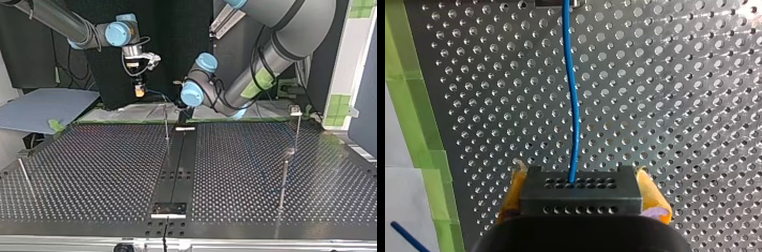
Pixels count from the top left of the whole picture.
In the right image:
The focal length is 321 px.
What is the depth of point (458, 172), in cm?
42.9
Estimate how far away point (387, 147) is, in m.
0.429
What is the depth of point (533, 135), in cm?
39.5
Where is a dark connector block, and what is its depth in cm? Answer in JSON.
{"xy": [582, 197], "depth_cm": 10.3}
